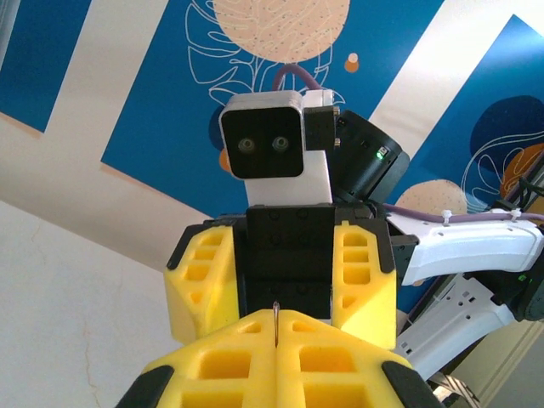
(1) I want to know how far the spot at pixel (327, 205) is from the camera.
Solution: ~18.6 centimetres
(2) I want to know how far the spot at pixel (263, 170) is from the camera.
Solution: ~18.3 centimetres
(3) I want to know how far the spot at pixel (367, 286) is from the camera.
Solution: ~12.8 centimetres
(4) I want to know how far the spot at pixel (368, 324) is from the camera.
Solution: ~12.1 centimetres
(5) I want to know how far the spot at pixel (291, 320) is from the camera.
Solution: ~8.4 centimetres
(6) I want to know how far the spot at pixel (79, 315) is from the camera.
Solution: ~48.3 centimetres
